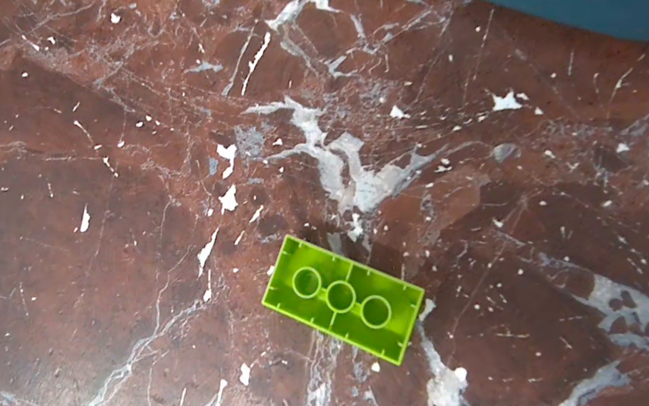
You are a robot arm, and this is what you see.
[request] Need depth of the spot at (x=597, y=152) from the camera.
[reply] 253 millimeters
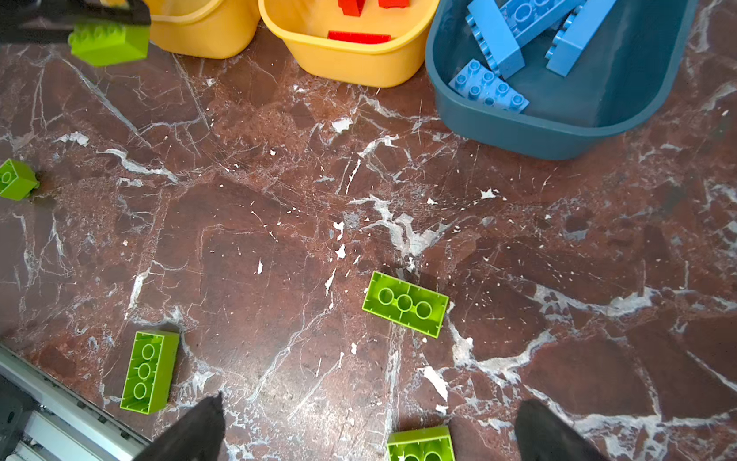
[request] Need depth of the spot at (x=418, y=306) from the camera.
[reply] 243 millimeters
